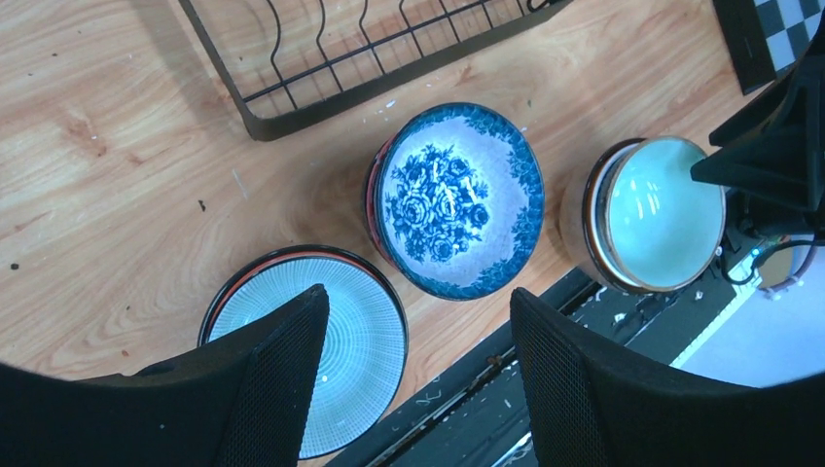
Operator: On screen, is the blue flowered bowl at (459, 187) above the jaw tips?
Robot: Yes.
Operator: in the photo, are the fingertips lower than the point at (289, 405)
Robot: No.
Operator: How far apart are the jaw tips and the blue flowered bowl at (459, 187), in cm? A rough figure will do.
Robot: Estimated at 16 cm.
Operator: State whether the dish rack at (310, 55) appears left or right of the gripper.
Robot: It's left for the dish rack at (310, 55).
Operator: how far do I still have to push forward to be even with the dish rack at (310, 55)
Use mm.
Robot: I'd say 227 mm.
